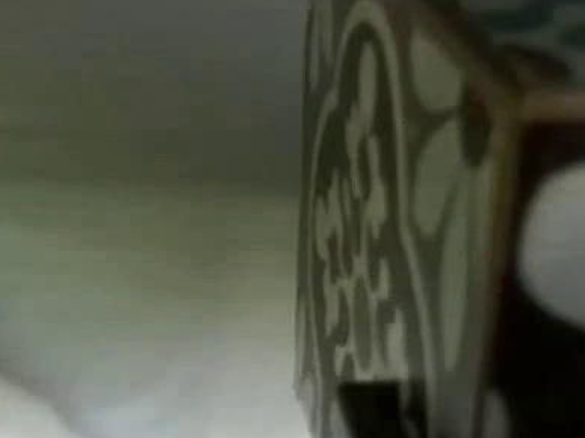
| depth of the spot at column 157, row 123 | 0.292 m |
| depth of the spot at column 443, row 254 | 0.136 m |
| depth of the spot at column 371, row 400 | 0.158 m |
